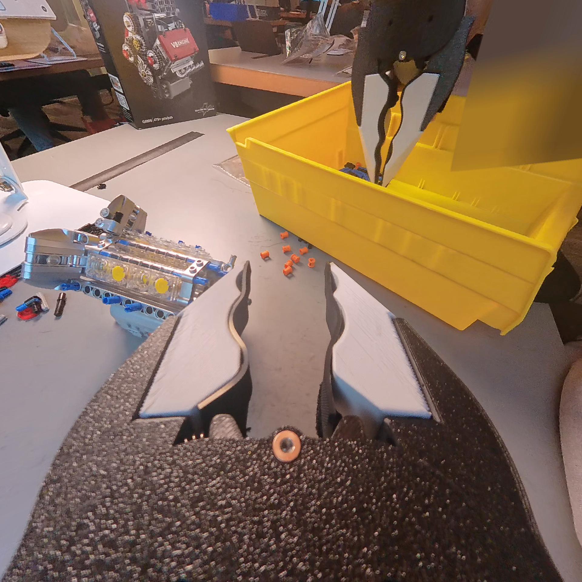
700 mm — is the spot at (160, 104) closer than that to the camera?
(1) No (2) Yes

(2) Yes

500 mm — is the spot at (418, 45) closer than that to the camera?
(1) Yes (2) No

(1) Yes

100 mm — is the spot at (45, 326) closer than that to the camera?
(1) Yes (2) No

(2) No

95 mm — is the spot at (32, 423) closer than that to the camera?
(1) No (2) Yes

(1) No

100 mm — is the spot at (382, 400) closer than that to the camera?
(1) Yes (2) No

(1) Yes

130 mm — is the spot at (519, 389) closer than that to the camera?
(1) No (2) Yes

(1) No

Does the spot at (326, 216) sit beyond the 500 mm mark from the camera?
(1) No (2) Yes

(1) No

